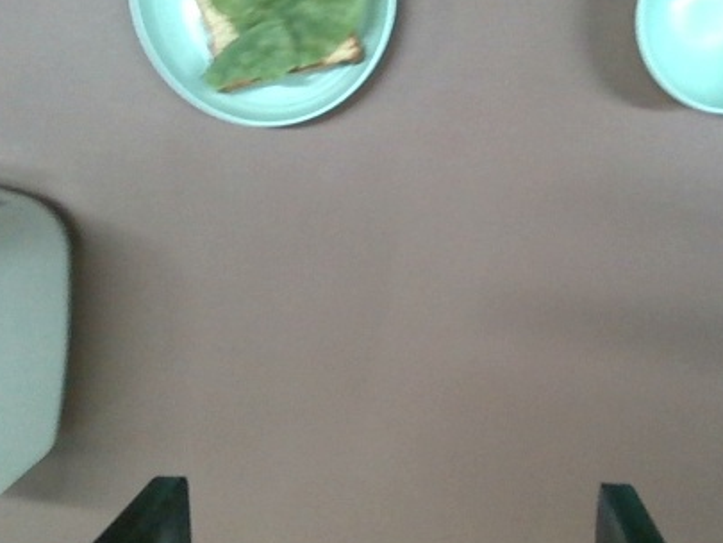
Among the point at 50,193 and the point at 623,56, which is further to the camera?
the point at 50,193

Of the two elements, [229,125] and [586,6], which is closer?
[586,6]

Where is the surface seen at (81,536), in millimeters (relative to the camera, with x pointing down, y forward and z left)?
(250, 687, 263)

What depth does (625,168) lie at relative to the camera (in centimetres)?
53.3

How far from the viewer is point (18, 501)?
2.254 feet

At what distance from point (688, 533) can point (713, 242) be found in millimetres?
268

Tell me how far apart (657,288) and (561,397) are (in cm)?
12.4

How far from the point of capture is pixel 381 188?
56.5 centimetres

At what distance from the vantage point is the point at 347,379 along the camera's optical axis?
24.04 inches

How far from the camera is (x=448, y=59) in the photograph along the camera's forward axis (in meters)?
0.53

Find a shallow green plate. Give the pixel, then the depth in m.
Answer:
[172,16], 0.546 m

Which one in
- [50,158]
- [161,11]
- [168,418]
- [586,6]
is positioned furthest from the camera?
[168,418]

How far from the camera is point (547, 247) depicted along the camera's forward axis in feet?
1.83

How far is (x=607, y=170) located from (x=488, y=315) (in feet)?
0.51

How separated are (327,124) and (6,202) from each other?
0.842ft

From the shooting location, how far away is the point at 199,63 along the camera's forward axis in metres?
0.55

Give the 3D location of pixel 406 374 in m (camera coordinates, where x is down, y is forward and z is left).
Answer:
(0.089, 0.601, -0.040)

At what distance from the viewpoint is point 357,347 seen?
0.60 meters
